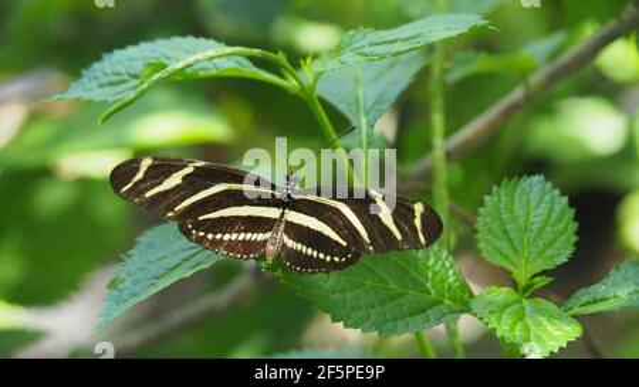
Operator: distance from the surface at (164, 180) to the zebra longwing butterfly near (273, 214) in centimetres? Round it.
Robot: ~3 centimeters
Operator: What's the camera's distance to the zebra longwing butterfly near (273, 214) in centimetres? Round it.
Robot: Somewhere near 35 centimeters.
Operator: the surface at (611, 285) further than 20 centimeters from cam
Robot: Yes.
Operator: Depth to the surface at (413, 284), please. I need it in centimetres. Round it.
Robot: I'd say 34 centimeters.
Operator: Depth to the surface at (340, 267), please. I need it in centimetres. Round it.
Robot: Looks like 34 centimeters.
